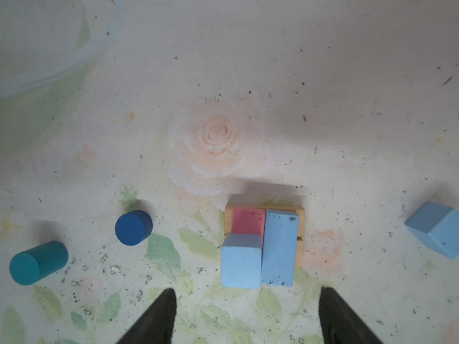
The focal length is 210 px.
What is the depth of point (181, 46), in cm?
20.9
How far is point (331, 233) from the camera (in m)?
0.211
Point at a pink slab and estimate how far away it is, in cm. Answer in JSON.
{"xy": [248, 218], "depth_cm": 18.5}
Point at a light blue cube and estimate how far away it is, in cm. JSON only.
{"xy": [436, 223], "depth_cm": 17.8}
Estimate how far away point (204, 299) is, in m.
0.222
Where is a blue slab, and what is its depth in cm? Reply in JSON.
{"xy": [280, 221], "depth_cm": 18.4}
